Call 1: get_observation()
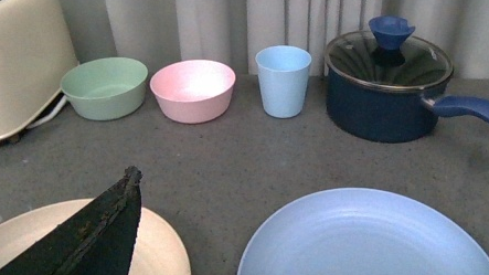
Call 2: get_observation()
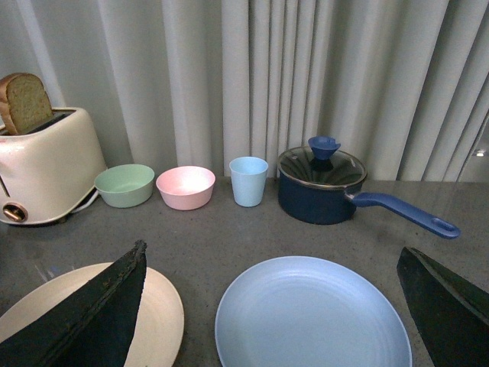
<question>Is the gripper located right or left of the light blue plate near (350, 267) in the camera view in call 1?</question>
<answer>left</answer>
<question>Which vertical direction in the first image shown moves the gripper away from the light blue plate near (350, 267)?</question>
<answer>up</answer>
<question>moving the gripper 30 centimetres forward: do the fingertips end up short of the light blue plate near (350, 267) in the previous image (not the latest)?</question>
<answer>nope</answer>
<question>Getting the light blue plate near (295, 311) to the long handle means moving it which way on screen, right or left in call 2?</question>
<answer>right</answer>
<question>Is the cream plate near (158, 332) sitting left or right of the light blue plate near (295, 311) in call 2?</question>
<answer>left</answer>
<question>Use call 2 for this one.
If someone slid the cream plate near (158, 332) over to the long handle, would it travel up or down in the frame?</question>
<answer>up</answer>
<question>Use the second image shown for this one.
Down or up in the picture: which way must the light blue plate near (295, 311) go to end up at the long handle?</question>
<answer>up</answer>
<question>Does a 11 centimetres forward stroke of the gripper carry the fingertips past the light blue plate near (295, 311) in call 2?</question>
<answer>nope</answer>
